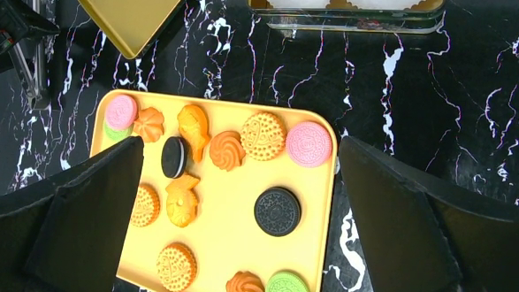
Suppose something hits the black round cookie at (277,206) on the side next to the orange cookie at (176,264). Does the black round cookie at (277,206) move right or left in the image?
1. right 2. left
1. right
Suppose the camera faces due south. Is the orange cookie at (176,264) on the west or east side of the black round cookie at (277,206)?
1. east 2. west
1. east
